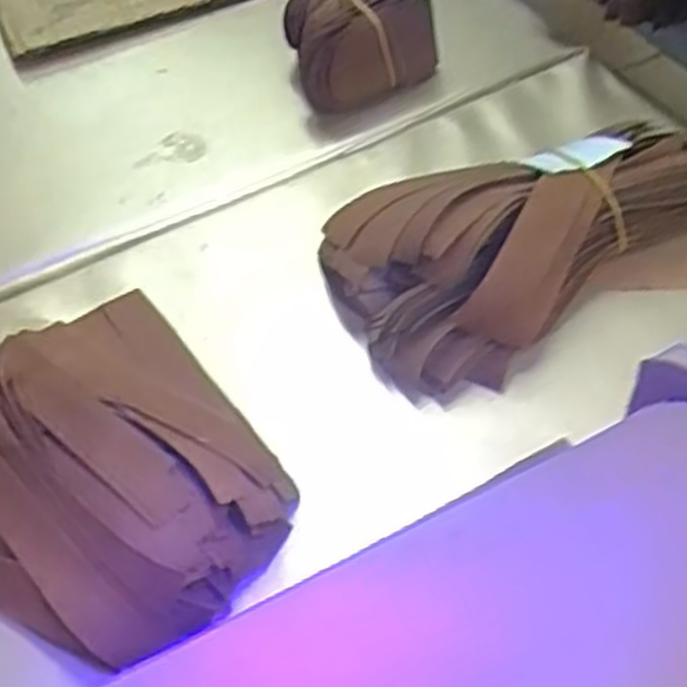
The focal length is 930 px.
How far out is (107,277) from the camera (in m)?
0.392

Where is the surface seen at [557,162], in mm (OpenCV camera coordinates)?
(89, -75, 388)

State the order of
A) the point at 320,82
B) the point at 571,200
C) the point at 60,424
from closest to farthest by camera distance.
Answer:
1. the point at 60,424
2. the point at 571,200
3. the point at 320,82

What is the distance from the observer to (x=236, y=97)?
46.2 centimetres

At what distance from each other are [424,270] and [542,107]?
158mm

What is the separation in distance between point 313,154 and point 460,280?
129 millimetres

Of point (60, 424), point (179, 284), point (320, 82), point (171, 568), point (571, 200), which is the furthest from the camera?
point (320, 82)

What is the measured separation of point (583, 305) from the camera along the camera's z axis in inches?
15.06

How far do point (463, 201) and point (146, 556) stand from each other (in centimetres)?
17.7

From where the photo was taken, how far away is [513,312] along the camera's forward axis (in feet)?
1.167

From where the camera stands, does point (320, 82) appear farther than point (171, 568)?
Yes

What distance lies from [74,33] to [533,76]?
0.791ft

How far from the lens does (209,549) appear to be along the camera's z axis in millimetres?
305

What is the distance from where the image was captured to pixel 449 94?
0.476 meters

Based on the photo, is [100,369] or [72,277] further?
[72,277]

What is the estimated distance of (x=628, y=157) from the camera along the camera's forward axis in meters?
0.385

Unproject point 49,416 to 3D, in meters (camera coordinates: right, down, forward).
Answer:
(-0.105, 0.026, 0.331)

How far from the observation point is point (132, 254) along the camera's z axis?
1.352 feet

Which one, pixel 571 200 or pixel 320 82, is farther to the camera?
pixel 320 82

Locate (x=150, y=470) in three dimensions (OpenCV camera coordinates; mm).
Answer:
(-65, 43, 313)

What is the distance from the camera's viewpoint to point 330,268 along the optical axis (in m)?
0.379

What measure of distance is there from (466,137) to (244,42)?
0.132 metres

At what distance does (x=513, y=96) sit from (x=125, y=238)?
20.4 centimetres
